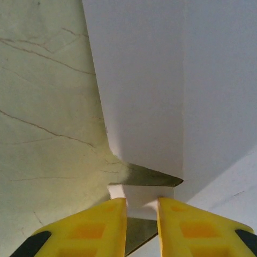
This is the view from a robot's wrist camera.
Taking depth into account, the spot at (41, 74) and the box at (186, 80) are 51 millimetres apart.
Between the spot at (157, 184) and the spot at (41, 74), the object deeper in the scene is the spot at (157, 184).
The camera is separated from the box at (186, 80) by 79 millimetres.
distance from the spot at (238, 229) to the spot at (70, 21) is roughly 79 millimetres
